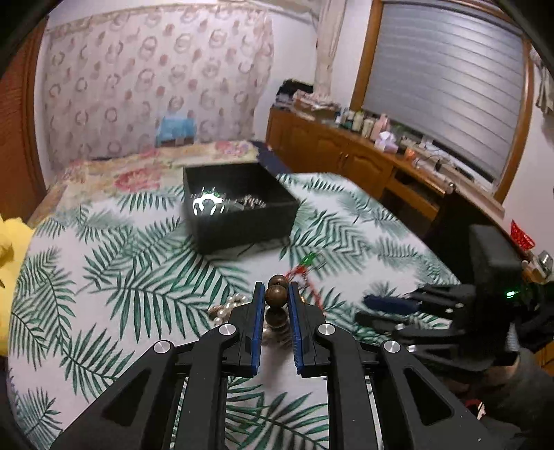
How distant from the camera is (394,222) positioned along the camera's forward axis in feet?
1.280

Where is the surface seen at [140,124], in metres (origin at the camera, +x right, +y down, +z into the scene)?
(-1.242, -1.015, 1.457)

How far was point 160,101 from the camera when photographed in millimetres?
1435

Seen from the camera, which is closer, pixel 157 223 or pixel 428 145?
pixel 157 223

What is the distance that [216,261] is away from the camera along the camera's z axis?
0.782 ft

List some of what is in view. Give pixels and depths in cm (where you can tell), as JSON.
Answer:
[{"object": "yellow cloth", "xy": [8, 242]}, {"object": "bed", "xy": [138, 166], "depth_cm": 99.5}, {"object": "brown wooden bead bracelet", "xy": [276, 295]}, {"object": "wooden cabinet", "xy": [346, 152], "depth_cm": 138.3}]

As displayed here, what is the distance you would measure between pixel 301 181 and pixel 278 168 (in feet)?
2.756

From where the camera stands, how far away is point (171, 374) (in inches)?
2.23

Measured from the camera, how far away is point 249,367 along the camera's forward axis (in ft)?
0.217

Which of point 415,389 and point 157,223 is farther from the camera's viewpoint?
point 157,223

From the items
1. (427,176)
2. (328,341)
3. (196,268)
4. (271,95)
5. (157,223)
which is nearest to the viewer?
(328,341)

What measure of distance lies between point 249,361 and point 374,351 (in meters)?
0.049

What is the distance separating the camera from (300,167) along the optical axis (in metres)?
1.863

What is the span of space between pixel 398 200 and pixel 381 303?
1382 millimetres

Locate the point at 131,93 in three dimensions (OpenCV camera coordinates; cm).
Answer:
(-126.9, -123.6, 121.8)

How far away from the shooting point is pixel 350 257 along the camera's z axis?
28.6 cm

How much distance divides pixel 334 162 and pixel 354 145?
0.726ft

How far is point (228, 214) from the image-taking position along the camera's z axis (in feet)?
0.722
